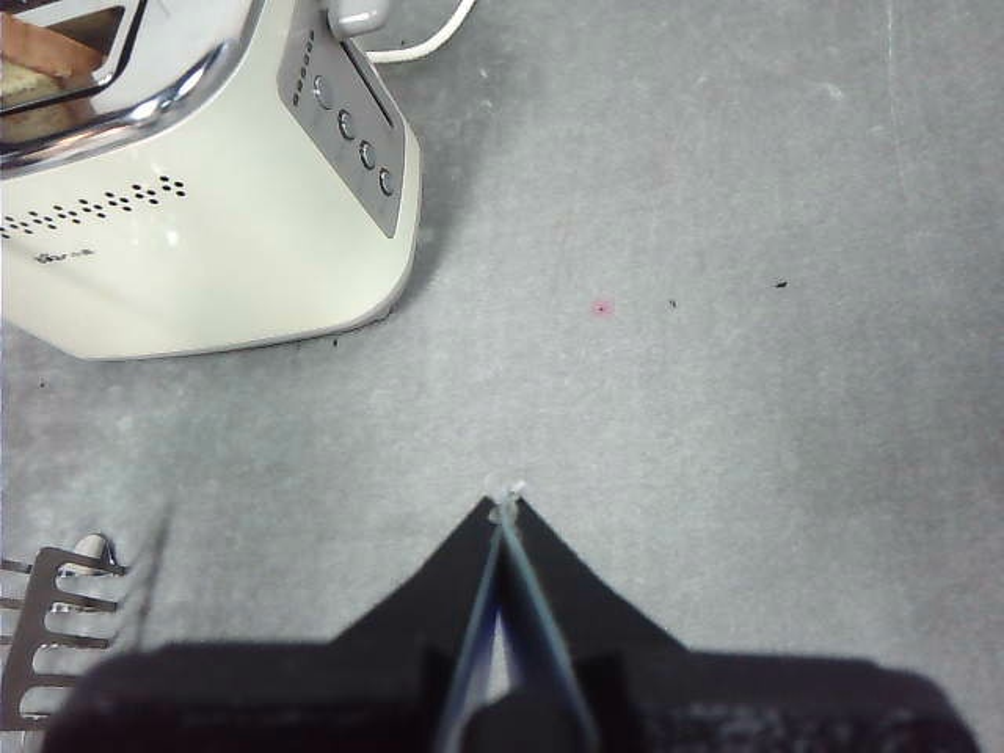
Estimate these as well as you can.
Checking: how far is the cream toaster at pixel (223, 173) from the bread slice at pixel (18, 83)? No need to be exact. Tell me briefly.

Roughly 85 mm.

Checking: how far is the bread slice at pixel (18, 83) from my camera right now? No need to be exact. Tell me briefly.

Roughly 276 mm from the viewpoint.

